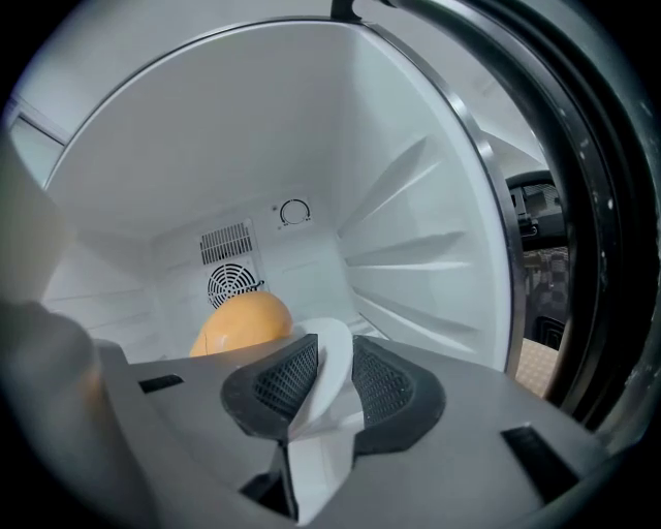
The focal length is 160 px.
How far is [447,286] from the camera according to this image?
6.4 cm

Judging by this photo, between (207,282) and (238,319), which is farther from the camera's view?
(207,282)

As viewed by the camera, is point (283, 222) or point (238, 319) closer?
point (238, 319)

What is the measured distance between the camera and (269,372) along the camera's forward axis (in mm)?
62

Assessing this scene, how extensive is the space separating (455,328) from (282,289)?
0.717 ft

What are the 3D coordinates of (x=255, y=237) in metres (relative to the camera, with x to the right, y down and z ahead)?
(-0.117, -0.040, 0.228)

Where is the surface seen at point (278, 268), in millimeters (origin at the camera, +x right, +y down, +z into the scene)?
(-80, 9, 233)

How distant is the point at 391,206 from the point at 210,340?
6.19 inches

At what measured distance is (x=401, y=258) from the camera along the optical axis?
0.318 feet

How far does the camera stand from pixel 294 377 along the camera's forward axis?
0.080 meters

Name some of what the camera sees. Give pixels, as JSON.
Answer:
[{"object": "bun", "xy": [244, 322]}]

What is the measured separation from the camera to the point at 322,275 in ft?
0.795

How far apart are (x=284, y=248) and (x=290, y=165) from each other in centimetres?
11.9

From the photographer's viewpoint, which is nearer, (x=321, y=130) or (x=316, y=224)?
(x=321, y=130)

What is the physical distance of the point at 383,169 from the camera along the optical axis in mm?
84

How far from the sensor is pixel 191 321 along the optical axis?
0.204 metres

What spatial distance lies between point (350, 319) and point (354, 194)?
7.28 inches

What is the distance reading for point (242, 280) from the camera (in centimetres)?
22.0
